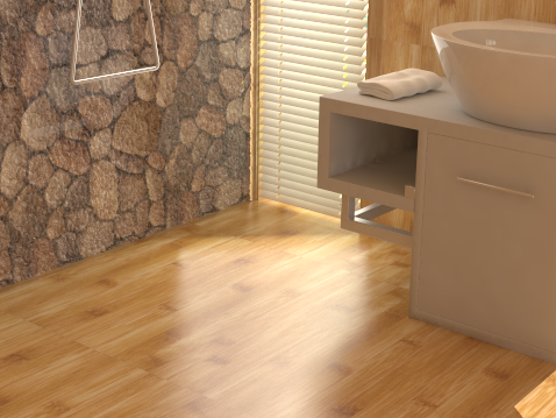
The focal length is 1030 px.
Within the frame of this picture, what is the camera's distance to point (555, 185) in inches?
96.5

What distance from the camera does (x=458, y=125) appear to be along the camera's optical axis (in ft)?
8.48

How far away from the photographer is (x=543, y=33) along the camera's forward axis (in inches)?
108

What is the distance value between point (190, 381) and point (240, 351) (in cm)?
19

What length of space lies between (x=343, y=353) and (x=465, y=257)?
403 millimetres

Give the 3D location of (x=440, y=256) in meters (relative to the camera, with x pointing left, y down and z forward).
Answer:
(-0.43, 0.13, 2.72)

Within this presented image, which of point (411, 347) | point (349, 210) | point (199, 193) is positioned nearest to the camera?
point (411, 347)

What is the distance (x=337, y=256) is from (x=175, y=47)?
84 centimetres

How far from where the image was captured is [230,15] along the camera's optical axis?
11.3 ft

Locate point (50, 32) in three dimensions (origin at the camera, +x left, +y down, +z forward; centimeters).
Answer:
(62, -49, 290)

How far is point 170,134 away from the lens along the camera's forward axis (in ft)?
11.0

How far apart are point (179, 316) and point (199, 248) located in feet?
1.67

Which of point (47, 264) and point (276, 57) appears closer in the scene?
point (47, 264)

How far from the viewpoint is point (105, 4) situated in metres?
3.03

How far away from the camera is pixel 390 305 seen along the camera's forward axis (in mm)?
2911

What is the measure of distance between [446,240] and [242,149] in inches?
45.2

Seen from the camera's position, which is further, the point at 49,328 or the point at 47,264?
the point at 47,264

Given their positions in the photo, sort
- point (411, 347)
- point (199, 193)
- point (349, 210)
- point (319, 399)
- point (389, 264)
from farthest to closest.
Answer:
point (199, 193) > point (389, 264) > point (349, 210) > point (411, 347) > point (319, 399)

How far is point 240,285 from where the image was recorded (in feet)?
9.98

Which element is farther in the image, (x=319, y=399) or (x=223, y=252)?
(x=223, y=252)

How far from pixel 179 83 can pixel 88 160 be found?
418 mm

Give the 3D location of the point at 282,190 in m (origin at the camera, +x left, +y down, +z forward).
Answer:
(-0.02, -0.07, 3.70)

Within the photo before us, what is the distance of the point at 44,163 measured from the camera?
118 inches
